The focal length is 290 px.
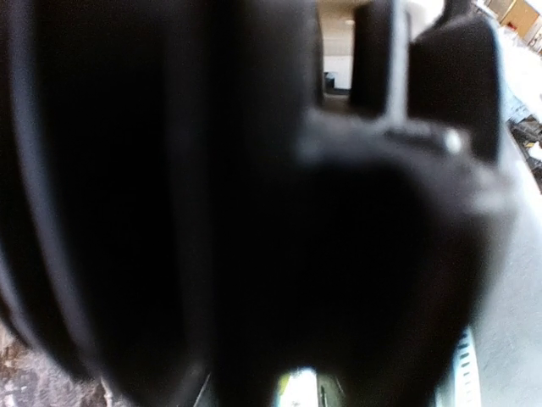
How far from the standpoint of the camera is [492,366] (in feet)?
0.760

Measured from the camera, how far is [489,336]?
0.820 ft

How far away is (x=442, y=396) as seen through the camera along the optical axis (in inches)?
8.23

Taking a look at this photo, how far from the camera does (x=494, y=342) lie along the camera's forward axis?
247mm

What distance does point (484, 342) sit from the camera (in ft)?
0.804
